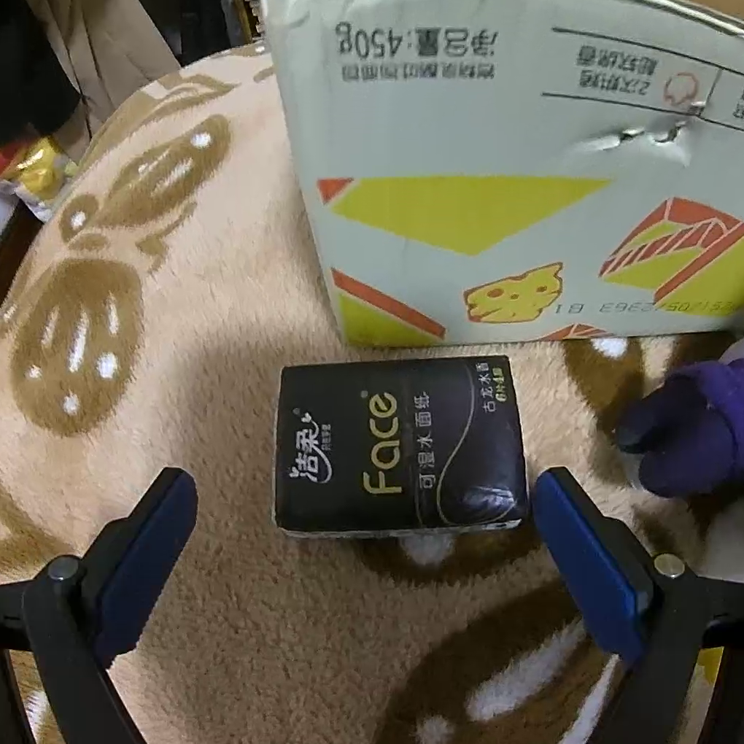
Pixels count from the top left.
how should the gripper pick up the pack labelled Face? Close the fingers gently on its two short ends, since a soft pack could get crushed.
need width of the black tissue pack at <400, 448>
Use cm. 6.3
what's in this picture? A gripper with blue-padded fingers is over a small black pack labelled "Face" on a fuzzy tan and brown patterned blanket, with a printed carton behind it and a purple item off to the right.
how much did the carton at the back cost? Can't tell the price from the photo.
